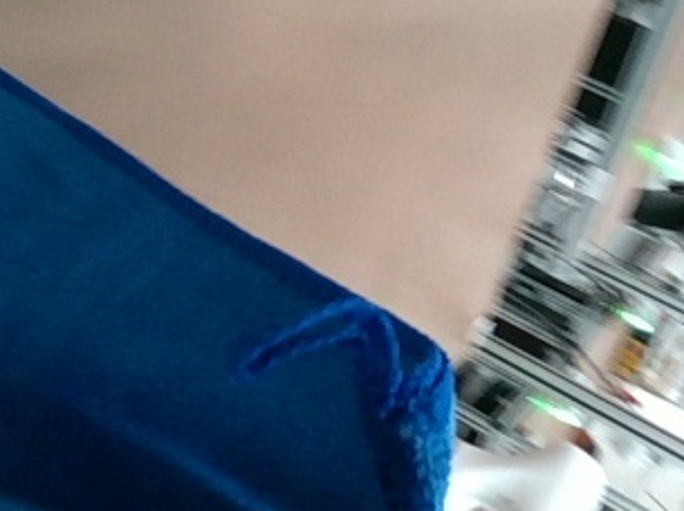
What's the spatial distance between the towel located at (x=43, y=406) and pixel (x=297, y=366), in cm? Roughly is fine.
About 8 cm.
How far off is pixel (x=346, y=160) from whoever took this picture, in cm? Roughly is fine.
Close to 97 cm.
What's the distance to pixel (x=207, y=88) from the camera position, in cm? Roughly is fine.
Roughly 72 cm from the viewpoint.
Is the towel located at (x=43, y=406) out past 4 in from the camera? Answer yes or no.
yes
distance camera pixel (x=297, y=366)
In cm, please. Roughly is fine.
It's 22 cm away.
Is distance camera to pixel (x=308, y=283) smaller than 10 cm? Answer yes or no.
no
